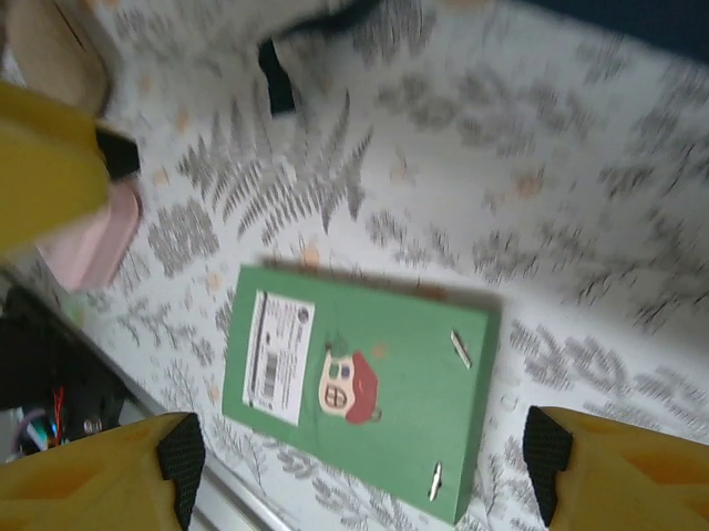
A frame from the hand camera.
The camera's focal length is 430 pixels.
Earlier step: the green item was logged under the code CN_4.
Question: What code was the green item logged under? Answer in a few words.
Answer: CN_4

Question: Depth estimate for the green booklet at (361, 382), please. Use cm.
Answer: 20 cm

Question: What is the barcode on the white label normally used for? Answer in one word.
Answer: Scanning

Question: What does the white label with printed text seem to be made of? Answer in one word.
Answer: Paper

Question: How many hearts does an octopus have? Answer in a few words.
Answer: Three hearts

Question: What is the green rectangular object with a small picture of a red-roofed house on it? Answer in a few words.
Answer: A green box

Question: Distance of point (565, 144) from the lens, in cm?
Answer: 18 cm

